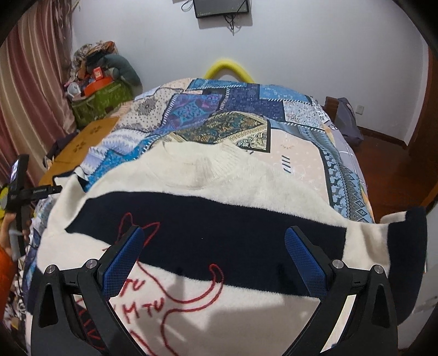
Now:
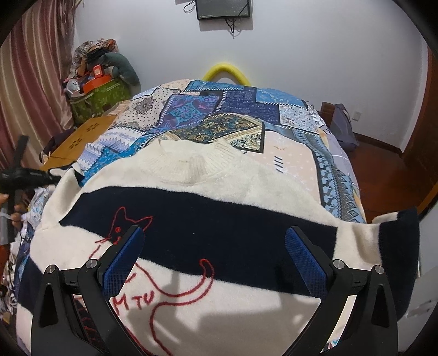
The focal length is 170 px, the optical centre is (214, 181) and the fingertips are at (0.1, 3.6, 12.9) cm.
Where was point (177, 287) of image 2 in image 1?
[187, 293]
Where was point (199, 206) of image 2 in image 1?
[206, 210]
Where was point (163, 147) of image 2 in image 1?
[167, 149]
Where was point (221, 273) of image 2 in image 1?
[230, 278]
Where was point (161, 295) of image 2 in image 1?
[171, 302]
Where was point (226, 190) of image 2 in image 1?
[234, 193]
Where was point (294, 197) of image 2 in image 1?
[302, 198]
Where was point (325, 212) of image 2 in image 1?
[334, 212]
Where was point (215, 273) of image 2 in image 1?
[225, 279]
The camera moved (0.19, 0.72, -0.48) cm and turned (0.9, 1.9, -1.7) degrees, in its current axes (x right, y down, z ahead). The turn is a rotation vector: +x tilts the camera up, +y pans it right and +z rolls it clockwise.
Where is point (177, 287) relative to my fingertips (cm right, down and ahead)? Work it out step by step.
In image 1: (187, 293)
Lens distortion: too large to triangulate
Depth by eye ~ 14.7 cm
Right of the camera ~ -3.8 cm
Down from the camera ~ 10.9 cm
From the fingertips = (right, down, depth) - fingertips = (-3.8, 10.9, 14.7) - (0.1, 3.6, 12.9) = (-3.9, 7.3, 1.8) cm
Is that point where the fingertips would close? no
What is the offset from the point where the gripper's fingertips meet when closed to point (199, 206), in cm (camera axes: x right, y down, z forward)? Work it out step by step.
In image 1: (206, 210)
Lens distortion: small
With the camera's turn undone = (206, 210) rotated by (-0.9, -1.9, 1.7) degrees = (199, 212)
Disparity in y = 212 - 206 = 6 px, too small to triangulate
Depth by eye ~ 20.7 cm
Right of the camera = (x - centre x) * depth / focal length = (199 - 214) * 20.7 / 170 = -1.8 cm
Down from the camera = (y - centre y) * depth / focal length = (206 - 181) * 20.7 / 170 = 3.0 cm
From the fingertips = (right, down, depth) - fingertips = (-1.8, 3.0, 20.7) - (0.1, 3.6, 12.9) = (-1.9, -0.6, 7.8) cm
Is that point where the fingertips would close? no
